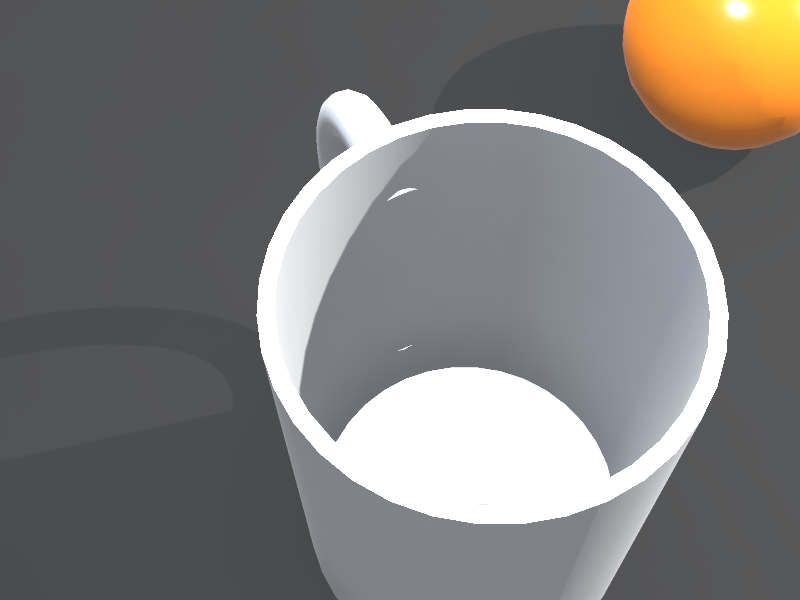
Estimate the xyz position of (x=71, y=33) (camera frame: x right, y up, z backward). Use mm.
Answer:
(-102, 83, -363)

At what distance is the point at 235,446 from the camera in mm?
298

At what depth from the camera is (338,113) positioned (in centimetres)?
23.4

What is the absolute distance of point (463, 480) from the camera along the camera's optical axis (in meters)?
0.288

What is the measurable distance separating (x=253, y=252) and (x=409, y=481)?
0.265ft

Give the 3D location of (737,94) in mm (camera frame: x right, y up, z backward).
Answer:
(86, 53, -299)

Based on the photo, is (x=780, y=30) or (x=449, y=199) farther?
(x=780, y=30)

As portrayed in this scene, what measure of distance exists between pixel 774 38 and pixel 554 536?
164 millimetres

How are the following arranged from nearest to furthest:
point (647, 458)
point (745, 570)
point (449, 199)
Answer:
1. point (647, 458)
2. point (449, 199)
3. point (745, 570)

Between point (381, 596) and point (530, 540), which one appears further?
point (381, 596)

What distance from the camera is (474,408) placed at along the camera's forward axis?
297 mm

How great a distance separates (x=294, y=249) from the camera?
0.671ft

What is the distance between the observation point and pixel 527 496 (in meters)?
0.286

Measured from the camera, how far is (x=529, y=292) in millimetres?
262

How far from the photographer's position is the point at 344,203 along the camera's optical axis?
216 mm

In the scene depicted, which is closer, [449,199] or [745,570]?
[449,199]

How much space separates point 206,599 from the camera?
279 mm

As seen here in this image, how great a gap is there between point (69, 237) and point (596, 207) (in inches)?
6.60

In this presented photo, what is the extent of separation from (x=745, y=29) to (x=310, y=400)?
0.474ft

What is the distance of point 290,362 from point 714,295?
0.253 ft

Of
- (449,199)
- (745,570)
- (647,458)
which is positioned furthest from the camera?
(745,570)

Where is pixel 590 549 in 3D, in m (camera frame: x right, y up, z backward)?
(0.033, -0.043, -0.202)

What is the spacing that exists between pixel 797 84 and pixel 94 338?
195 millimetres
